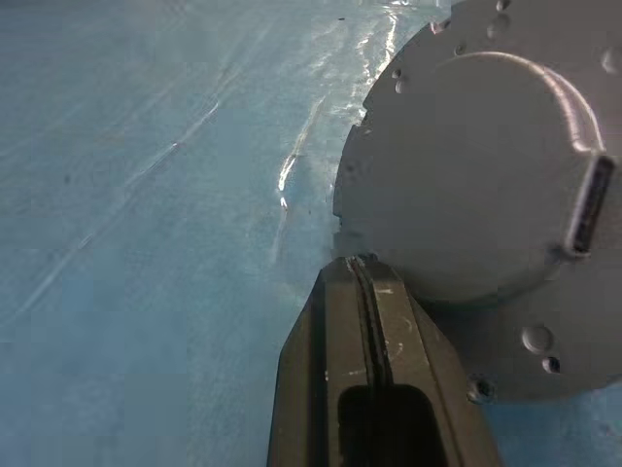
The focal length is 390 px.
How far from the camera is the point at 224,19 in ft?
1.10

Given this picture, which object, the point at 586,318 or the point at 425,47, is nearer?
the point at 586,318

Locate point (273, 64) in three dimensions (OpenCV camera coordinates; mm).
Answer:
(-27, -123, 264)

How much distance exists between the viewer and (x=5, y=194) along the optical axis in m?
0.17

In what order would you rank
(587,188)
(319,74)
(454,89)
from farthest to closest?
1. (319,74)
2. (454,89)
3. (587,188)

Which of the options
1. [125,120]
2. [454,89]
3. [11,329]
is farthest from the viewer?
[125,120]

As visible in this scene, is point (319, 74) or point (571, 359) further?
point (319, 74)

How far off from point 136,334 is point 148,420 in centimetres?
2.8

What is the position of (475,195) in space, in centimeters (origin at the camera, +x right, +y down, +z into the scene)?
(3.5, -1.0, 8.1)

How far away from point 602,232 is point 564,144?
17 mm

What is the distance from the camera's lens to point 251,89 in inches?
9.34

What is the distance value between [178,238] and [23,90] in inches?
7.33

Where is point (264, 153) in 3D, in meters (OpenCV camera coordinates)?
(-0.024, -0.043, 0.189)

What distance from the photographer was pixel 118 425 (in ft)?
0.34

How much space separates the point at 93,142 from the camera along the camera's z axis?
19.5 cm

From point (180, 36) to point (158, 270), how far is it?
0.25m

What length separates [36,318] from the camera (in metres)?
0.12

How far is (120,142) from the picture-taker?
0.20m

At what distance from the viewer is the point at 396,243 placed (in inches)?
3.82

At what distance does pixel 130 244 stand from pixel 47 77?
0.19 metres

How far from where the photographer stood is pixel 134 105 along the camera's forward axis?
0.728ft

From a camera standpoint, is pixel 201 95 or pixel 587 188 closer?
pixel 587 188
